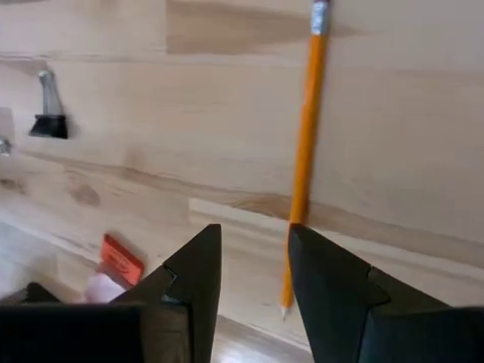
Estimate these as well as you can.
Which way should the camera pan to push the small orange block at [120, 261] further from the centre of the view, left or right?
=> Right
Does the left half of the photo contain more or less of the small orange block at [120, 261] than the right half?
=> More
